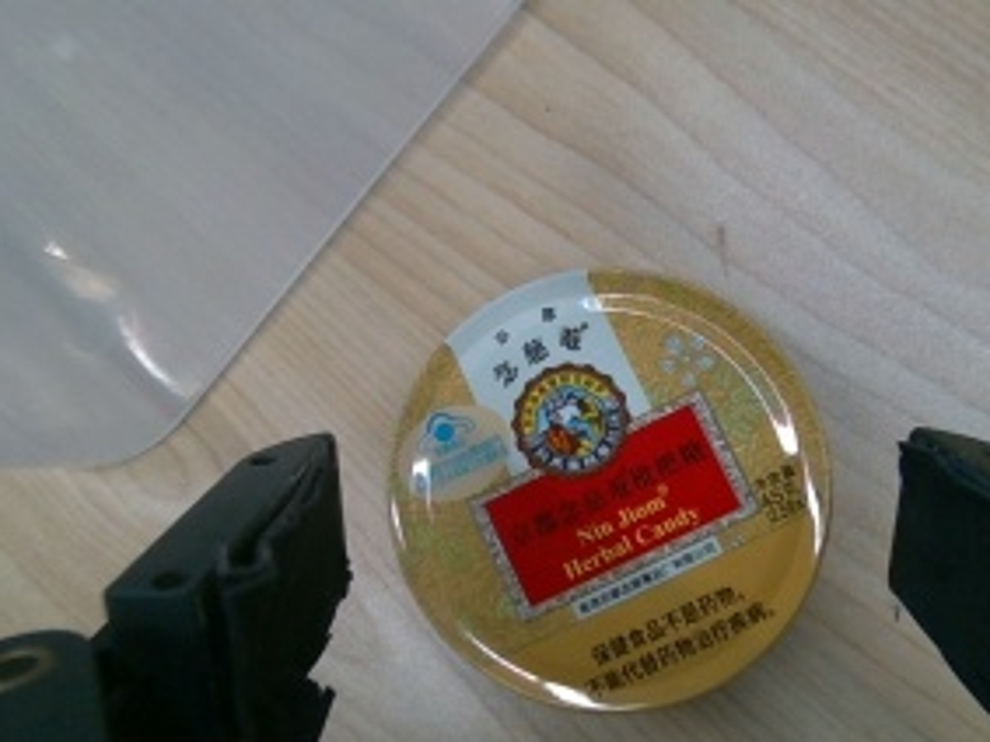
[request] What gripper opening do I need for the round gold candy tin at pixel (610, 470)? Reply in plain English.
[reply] The estimated width of the round gold candy tin at pixel (610, 470) is 6.8 cm.
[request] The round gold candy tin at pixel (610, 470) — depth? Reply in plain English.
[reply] Looking through the camera, the round gold candy tin at pixel (610, 470) is about 11.9 cm away.
